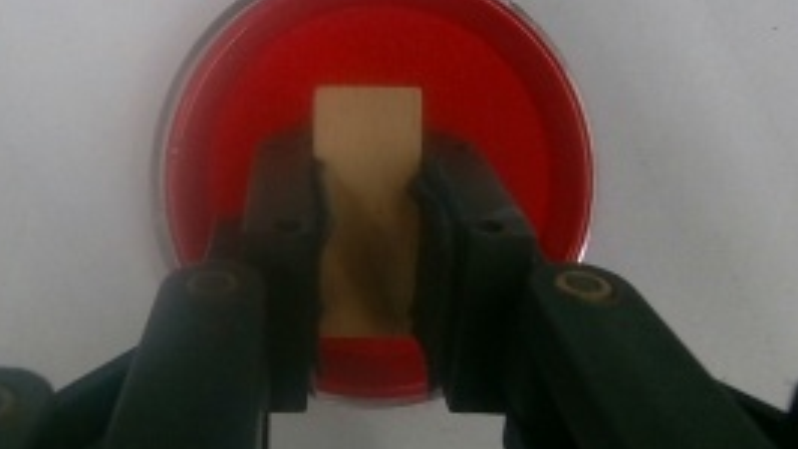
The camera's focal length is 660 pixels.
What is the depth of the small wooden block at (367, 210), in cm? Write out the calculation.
Real size ≈ 3.4 cm
Endpoints: (367, 88), (367, 332)
Apparent size = 332 - 88 = 244 px
Distance from the camera = focal length × real size / apparent size = 660 × 3.4 / 244 = 9.2 cm
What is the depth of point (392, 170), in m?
0.09
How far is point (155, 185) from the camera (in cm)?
12.5
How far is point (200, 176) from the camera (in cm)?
11.5
